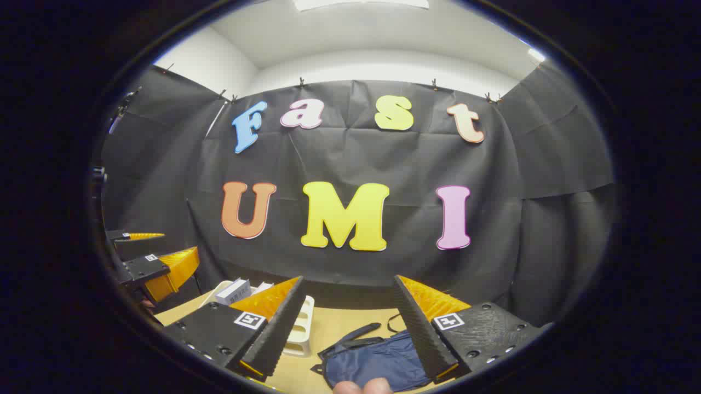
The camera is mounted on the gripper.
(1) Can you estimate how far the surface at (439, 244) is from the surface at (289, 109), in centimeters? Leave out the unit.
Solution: 106.5
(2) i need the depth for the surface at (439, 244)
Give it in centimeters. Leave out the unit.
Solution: 67.3
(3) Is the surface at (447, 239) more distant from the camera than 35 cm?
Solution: Yep
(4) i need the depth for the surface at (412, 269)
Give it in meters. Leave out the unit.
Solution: 0.691
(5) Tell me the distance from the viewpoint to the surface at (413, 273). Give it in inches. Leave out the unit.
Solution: 27.2
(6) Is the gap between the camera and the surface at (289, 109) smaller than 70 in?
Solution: Yep
